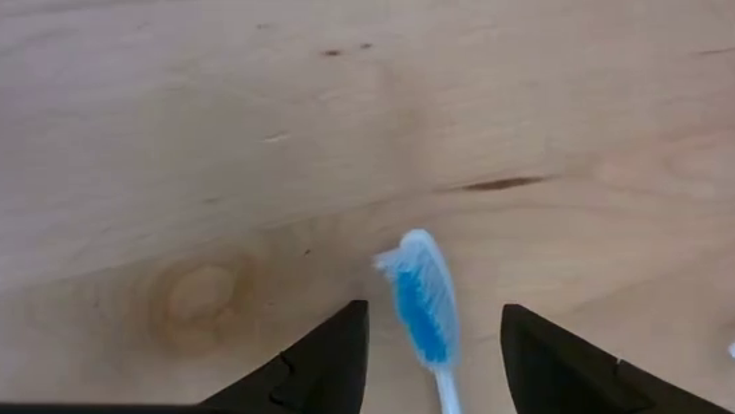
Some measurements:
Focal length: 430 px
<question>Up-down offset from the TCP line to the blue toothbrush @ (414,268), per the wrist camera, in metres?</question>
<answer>0.015 up</answer>
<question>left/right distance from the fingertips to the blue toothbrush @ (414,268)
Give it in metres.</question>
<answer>0.005 left</answer>
